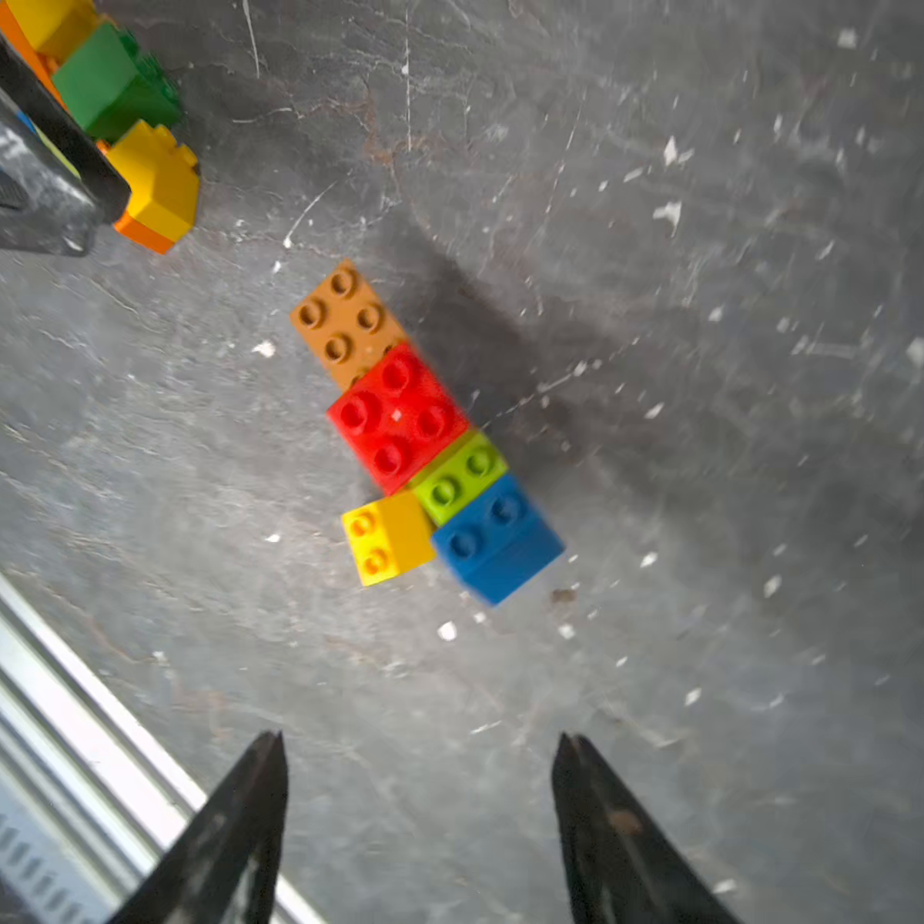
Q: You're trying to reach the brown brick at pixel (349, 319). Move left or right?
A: Left.
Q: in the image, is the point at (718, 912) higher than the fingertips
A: No.
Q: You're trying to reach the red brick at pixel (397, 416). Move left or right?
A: Left.
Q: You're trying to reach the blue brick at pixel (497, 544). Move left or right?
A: Right.
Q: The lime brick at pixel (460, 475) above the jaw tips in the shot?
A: Yes.
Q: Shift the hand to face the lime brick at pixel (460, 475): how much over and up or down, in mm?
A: Right by 9 millimeters and up by 12 millimeters.
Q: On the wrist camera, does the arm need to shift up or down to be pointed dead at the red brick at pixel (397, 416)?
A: Up.
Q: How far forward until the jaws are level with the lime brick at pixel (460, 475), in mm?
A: 81 millimeters.
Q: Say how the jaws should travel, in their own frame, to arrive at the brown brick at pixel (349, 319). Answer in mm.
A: Left by 31 millimeters, up by 46 millimeters and forward by 133 millimeters.
